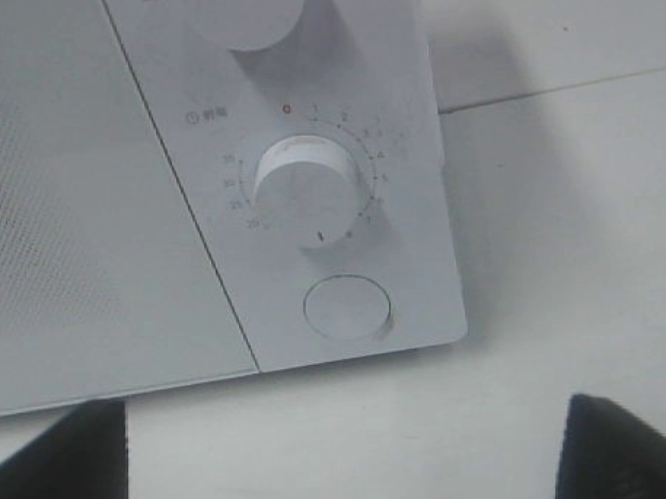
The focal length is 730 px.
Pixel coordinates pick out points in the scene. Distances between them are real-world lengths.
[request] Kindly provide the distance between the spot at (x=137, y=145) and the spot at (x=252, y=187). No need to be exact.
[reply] 4 centimeters
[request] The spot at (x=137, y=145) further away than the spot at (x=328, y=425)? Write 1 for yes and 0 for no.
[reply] 0
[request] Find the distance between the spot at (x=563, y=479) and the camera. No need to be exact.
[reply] 12 centimeters
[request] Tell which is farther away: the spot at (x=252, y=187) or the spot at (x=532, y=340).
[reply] the spot at (x=532, y=340)
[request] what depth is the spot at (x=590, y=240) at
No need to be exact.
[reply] 37 centimeters
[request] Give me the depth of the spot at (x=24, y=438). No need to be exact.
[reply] 34 centimeters
